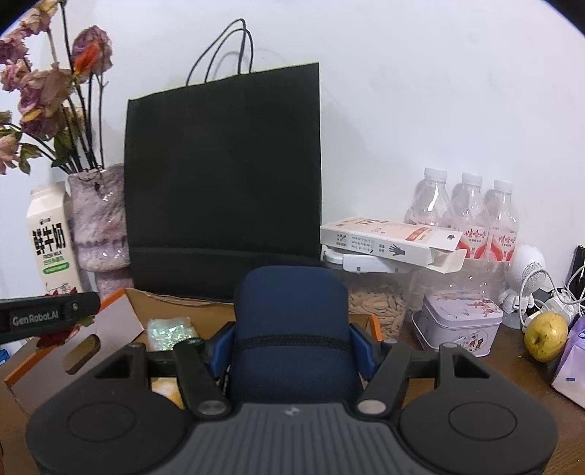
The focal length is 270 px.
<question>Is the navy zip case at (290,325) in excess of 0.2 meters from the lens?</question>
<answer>no</answer>
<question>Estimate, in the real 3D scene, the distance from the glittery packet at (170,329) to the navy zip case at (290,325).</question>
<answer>0.205 meters</answer>
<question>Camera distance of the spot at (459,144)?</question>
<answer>0.321 meters</answer>
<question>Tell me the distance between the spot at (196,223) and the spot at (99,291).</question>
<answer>0.225 meters</answer>
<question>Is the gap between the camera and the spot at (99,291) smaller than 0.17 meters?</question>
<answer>no</answer>
